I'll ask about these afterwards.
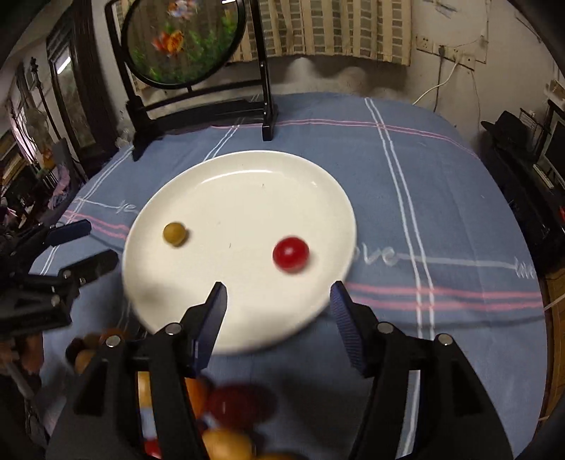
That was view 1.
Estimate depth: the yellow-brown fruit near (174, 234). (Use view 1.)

Roughly 22.2 cm.

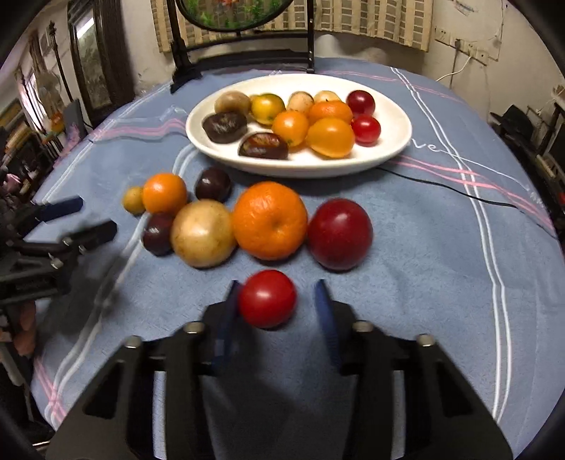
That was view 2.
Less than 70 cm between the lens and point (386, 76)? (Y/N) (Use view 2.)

Y

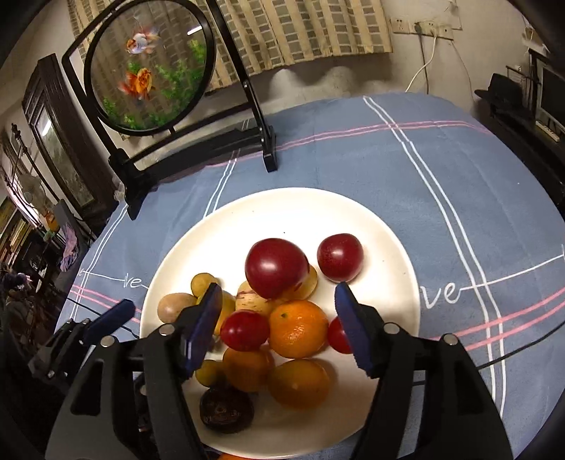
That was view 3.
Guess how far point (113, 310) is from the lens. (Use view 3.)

The depth is 12.7 cm.

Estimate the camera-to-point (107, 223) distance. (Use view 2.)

Roughly 12.5 cm from the viewpoint.

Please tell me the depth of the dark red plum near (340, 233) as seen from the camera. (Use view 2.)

11.2 cm.

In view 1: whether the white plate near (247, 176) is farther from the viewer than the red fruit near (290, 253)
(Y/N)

Y

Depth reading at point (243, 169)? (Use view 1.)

Roughly 29.3 cm.

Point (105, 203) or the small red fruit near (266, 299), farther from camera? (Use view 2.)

Probably point (105, 203).

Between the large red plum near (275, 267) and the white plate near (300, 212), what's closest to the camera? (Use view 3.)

I'd say the large red plum.

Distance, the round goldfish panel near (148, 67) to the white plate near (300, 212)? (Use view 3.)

My estimate is 37.5 cm.

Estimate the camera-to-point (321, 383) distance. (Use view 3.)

About 10.7 cm.

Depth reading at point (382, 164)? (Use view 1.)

Around 28.3 cm.

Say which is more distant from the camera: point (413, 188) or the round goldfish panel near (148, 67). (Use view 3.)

The round goldfish panel near (148, 67) is farther.

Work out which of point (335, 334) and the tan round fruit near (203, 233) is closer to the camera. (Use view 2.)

Going with point (335, 334).

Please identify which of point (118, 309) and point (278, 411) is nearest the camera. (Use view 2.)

Point (278, 411) is closer.

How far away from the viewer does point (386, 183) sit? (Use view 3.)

23.3 cm or so.

